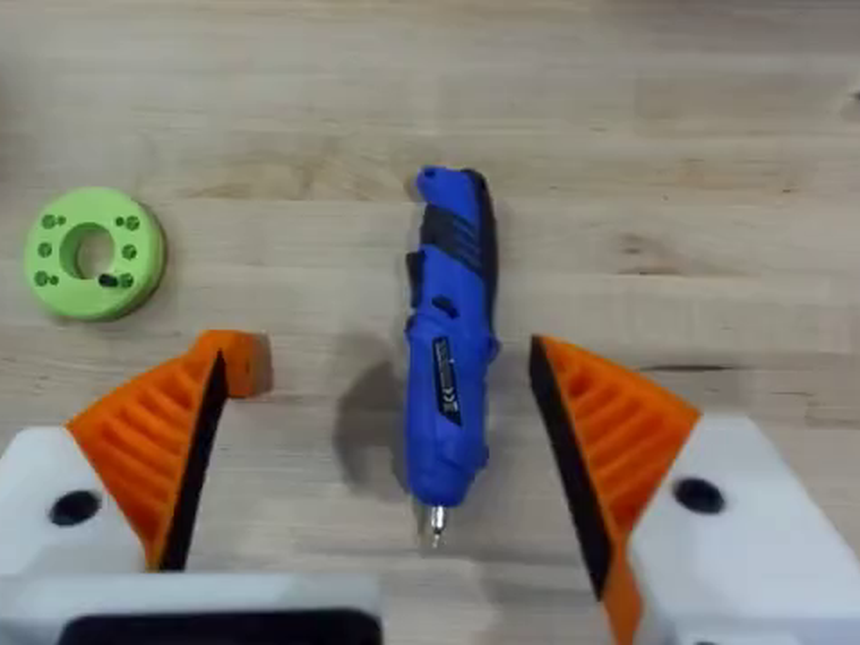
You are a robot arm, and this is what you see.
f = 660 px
need width of the screwdriver
Use millimetres.
Roughly 49 millimetres
The screwdriver length, in millimetres?
Roughly 198 millimetres
